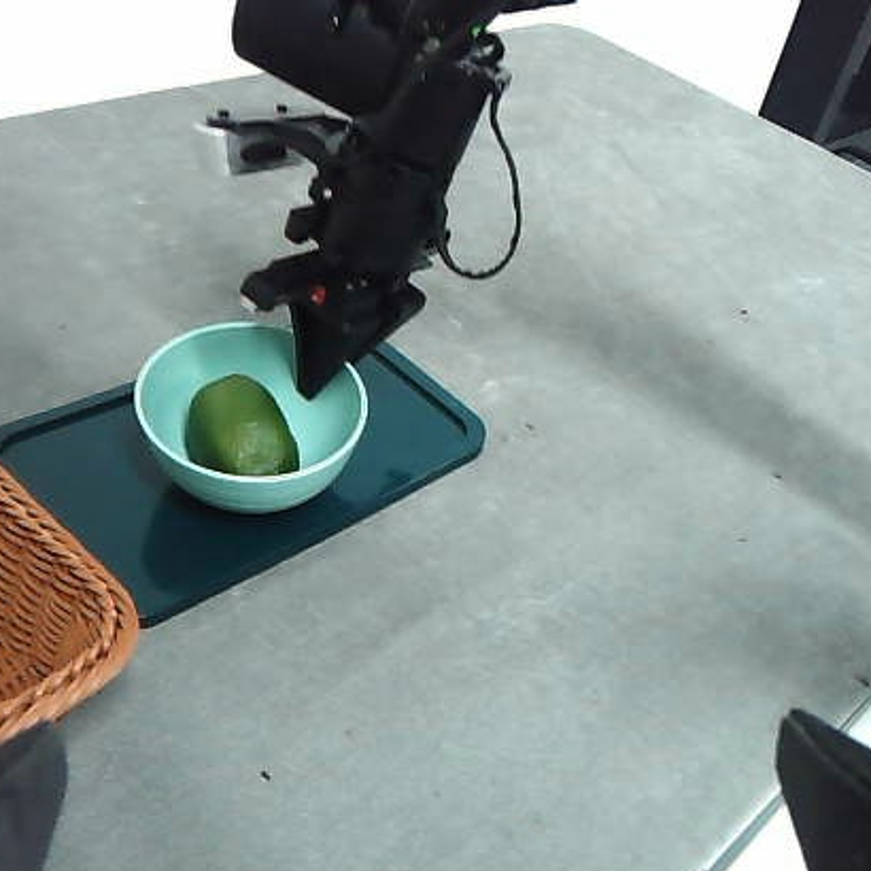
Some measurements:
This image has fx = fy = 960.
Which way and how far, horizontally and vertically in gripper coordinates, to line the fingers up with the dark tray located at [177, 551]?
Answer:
Left: 5.2 in, down: 5.0 in.
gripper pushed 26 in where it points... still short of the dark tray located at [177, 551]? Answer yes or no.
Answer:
No.
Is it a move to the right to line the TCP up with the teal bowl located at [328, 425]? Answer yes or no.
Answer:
No.
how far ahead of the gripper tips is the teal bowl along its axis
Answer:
16.9 in.
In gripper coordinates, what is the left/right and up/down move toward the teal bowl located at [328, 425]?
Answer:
Left: 2.2 in, down: 3.0 in.
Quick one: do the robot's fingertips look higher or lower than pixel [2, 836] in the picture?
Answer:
Higher.
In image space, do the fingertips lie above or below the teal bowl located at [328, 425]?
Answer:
Below.
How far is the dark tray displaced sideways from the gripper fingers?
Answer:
Left: 5.2 in.
